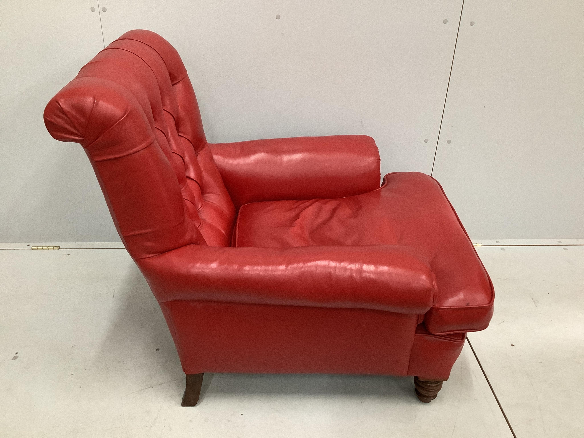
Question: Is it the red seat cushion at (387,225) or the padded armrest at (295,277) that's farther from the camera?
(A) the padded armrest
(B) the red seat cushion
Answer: (B)

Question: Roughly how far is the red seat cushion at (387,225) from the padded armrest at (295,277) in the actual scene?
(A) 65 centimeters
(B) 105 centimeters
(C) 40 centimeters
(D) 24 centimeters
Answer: (C)

